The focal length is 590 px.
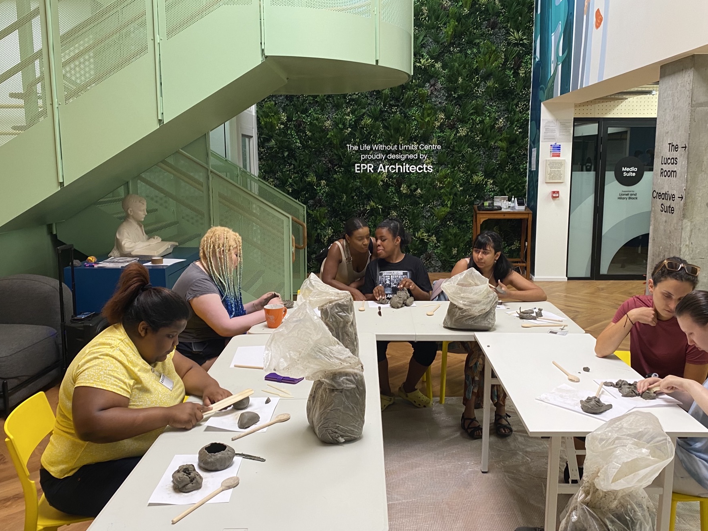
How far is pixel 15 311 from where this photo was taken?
4.72 meters

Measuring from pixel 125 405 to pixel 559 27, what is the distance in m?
7.35

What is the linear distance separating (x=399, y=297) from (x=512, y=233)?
5.50m

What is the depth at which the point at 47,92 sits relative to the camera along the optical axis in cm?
442

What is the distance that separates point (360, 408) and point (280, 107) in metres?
7.82

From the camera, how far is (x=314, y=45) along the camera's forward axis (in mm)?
4934

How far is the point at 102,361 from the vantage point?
196cm

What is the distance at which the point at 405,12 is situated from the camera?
5.85 meters

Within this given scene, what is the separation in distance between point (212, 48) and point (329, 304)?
2.98 m

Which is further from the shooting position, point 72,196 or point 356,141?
point 356,141

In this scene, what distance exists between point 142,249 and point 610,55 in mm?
5006

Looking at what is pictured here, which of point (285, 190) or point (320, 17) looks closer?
point (320, 17)

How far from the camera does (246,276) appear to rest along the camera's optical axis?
5.92 m

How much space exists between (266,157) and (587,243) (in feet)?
16.6

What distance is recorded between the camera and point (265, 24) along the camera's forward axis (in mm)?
4759

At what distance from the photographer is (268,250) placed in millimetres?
6057

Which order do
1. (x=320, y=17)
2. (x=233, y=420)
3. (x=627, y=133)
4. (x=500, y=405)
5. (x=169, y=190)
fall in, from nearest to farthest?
1. (x=233, y=420)
2. (x=500, y=405)
3. (x=320, y=17)
4. (x=169, y=190)
5. (x=627, y=133)

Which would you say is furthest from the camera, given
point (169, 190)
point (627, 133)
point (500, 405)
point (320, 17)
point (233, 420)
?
point (627, 133)

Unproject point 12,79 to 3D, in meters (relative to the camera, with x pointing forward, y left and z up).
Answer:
(4.43, 2.52, 1.37)

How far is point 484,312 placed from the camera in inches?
133

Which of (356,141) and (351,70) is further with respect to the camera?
(356,141)

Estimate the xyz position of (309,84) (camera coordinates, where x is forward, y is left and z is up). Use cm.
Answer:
(661, 50, 201)

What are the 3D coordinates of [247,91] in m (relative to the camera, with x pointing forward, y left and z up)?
(5.43, 0.97, 1.59)
